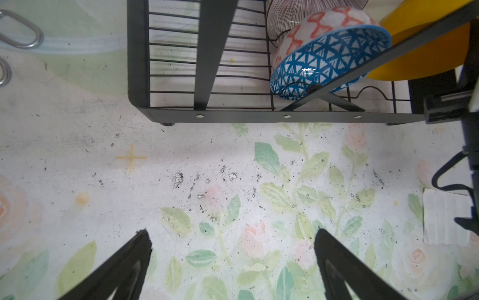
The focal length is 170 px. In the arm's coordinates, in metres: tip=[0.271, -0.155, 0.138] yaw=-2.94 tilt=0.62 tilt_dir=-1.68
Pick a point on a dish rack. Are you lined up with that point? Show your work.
Dish rack: pixel (230, 85)
Spot straight below the gripper: (211, 199)
Error right in the image ≈ 0.024 m
Error up in the image ≈ 0.143 m
Image right, in the arm's axes = (cos(yaw), sin(yaw)) = (cos(-2.94), sin(-2.94)) = (-0.980, -0.200)
Image up, in the arm's axes = (-sin(yaw), cos(yaw)) = (0.200, -0.980)
Move = error right × image right + error up × image up = 0.024 × (-0.980, -0.200) + 0.143 × (0.200, -0.980) = (0.005, -0.145) m
Target = tip + move = (0.271, -0.155) + (0.005, -0.145) = (0.276, -0.300) m
Length of the move = √(0.005² + (-0.145)²) = 0.145 m
Lined up (within 0.02 m)? 0.145 ≥ 0.02, so no
